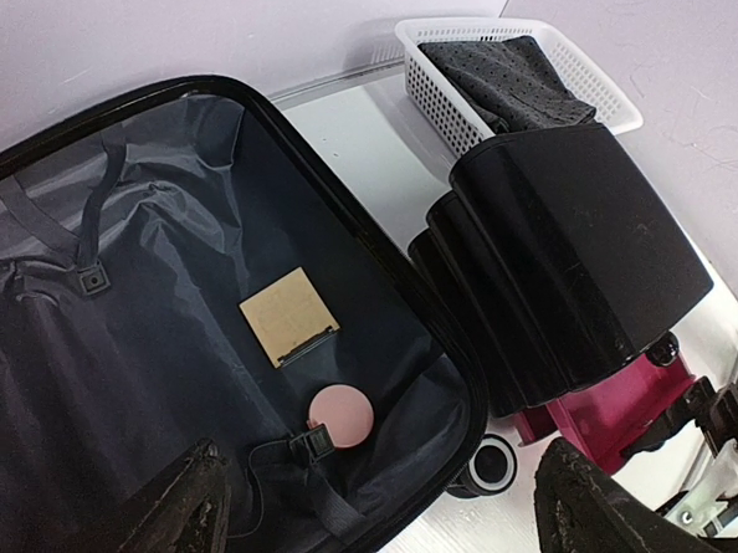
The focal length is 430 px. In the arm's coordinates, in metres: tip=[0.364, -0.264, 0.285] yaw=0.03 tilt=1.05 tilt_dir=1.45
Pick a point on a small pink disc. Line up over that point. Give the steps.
Small pink disc: at (338, 415)
Going straight down, the gripper lands at: (313, 486)
Error right in the picture ≈ 0.023 m
Error up in the picture ≈ 0.061 m
Picture right, in the arm's axes = (cos(yaw), sin(yaw)) = (cos(0.03), sin(0.03)) = (1.000, 0.030)
Picture up, in the arm's axes = (-sin(yaw), cos(yaw)) = (-0.030, 1.000)
Move = error right × picture right + error up × picture up = 0.023 × (1.000, 0.030) + 0.061 × (-0.030, 1.000) = (0.021, 0.062) m
Target = tip + move = (0.364, -0.264) + (0.021, 0.062) = (0.385, -0.202) m
Distance to move = √(0.021² + 0.062²) = 0.065 m
Already lined up (within 0.02 m)? 0.065 ≥ 0.02, so no
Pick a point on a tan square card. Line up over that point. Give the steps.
Tan square card: at (288, 317)
Going straight down, the gripper lands at: (313, 486)
Error right in the picture ≈ -0.025 m
Error up in the picture ≈ 0.144 m
Picture right, in the arm's axes = (cos(yaw), sin(yaw)) = (cos(0.03), sin(0.03)) = (1.000, 0.030)
Picture up, in the arm's axes = (-sin(yaw), cos(yaw)) = (-0.030, 1.000)
Move = error right × picture right + error up × picture up = -0.025 × (1.000, 0.030) + 0.144 × (-0.030, 1.000) = (-0.029, 0.143) m
Target = tip + move = (0.364, -0.264) + (-0.029, 0.143) = (0.335, -0.121) m
Distance to move = √((-0.029)² + 0.143²) = 0.146 m
Already lined up (within 0.02 m)? 0.146 ≥ 0.02, so no
